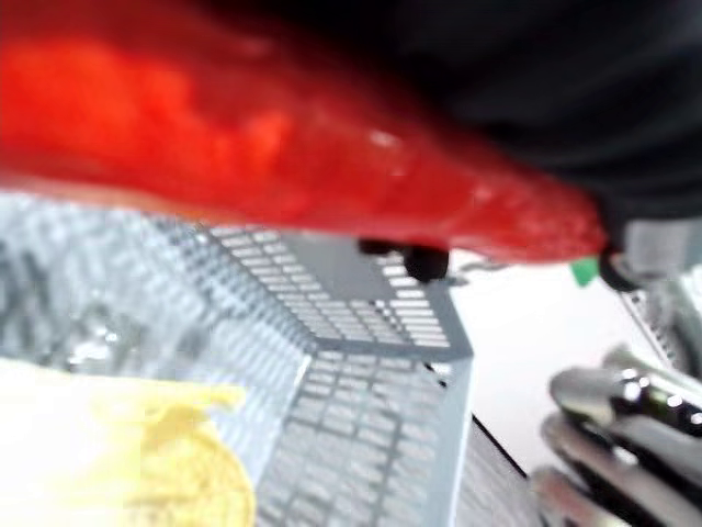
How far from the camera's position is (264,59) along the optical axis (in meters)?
0.05

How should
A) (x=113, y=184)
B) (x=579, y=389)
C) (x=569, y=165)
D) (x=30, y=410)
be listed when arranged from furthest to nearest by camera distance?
1. (x=30, y=410)
2. (x=579, y=389)
3. (x=569, y=165)
4. (x=113, y=184)

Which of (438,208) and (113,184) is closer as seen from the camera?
(113,184)

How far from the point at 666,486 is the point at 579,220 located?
7.3cm

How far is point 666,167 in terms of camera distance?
0.06 metres

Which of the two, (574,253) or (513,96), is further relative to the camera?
(574,253)

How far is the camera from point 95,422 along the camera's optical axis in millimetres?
182

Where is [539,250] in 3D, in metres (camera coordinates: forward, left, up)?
(0.109, -0.059, 0.007)

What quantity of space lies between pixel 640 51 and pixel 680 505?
0.10 meters

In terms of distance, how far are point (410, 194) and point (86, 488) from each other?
8.88 inches

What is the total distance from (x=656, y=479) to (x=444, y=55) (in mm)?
108

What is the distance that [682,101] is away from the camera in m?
0.05

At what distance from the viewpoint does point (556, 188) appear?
0.289ft

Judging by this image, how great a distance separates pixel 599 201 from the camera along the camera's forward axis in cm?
9.9

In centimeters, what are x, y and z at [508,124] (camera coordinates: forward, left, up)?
(6.4, -2.9, 2.9)

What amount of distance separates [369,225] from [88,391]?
201 millimetres

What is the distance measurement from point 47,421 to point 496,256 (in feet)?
0.75

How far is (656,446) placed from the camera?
8.1 cm

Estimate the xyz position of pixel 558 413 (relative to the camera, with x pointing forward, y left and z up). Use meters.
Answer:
(0.102, -0.061, -0.043)

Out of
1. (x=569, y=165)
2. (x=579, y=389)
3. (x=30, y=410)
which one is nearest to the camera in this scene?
(x=569, y=165)

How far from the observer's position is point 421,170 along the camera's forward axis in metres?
0.07

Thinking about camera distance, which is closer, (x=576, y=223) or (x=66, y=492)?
(x=576, y=223)

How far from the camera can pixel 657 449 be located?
0.08 metres
